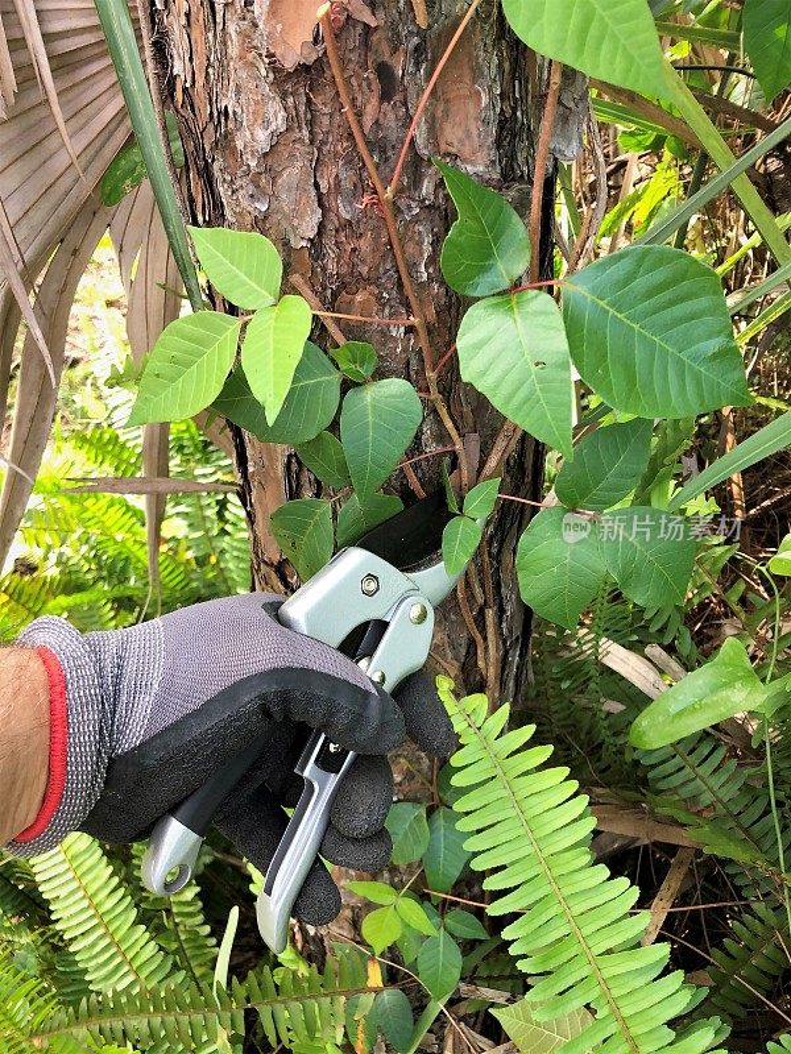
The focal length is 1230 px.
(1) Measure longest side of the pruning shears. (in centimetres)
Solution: 21.1 cm
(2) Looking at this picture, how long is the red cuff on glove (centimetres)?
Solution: 7.9 cm
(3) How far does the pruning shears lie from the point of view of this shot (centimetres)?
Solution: 56.0 cm
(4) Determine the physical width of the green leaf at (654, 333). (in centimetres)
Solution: 7.8 cm
